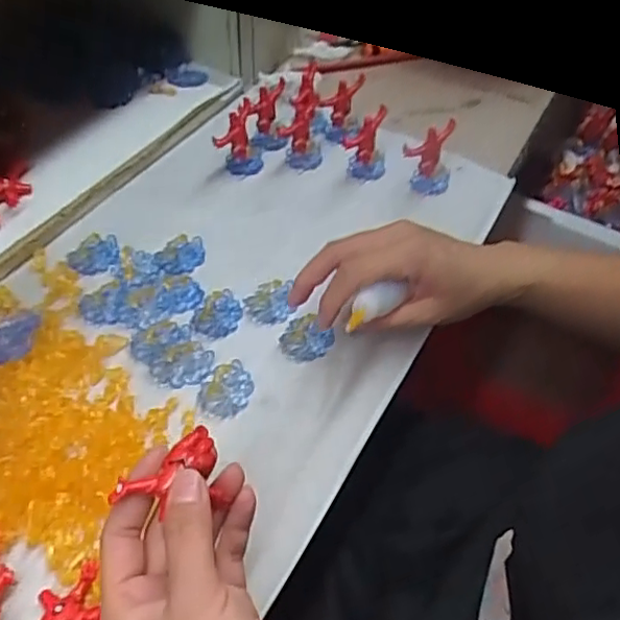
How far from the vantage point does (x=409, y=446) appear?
1.664 ft

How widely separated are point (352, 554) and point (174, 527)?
0.672 ft

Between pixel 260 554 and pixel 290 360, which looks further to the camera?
pixel 290 360

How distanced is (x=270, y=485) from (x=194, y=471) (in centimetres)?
9.1

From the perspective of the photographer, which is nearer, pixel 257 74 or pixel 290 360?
pixel 290 360

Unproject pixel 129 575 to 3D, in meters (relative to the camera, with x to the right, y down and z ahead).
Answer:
(-0.072, 0.107, 0.264)

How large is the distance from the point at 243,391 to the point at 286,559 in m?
0.10

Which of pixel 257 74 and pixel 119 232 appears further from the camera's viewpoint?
pixel 257 74

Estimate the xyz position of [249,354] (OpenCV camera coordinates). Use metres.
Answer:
(-0.038, 0.028, 0.410)

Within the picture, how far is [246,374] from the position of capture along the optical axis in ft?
1.31

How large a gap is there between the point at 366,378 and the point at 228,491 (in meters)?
0.14

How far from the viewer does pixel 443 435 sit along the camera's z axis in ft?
1.68

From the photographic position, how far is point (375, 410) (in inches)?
15.44

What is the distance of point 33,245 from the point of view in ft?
1.48

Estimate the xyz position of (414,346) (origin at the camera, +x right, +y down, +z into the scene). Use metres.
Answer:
(0.067, 0.023, 0.421)

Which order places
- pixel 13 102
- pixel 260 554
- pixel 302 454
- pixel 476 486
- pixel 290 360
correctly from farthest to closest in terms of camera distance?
pixel 13 102 > pixel 476 486 > pixel 290 360 > pixel 302 454 > pixel 260 554

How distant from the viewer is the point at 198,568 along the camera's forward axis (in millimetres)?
242

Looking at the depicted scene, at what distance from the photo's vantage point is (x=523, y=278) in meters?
0.41

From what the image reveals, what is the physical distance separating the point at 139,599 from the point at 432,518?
0.784 ft

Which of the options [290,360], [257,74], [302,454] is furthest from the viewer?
[257,74]

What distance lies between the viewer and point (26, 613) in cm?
31.6

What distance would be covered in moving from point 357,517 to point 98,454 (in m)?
0.18

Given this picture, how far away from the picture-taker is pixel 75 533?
33.2 cm
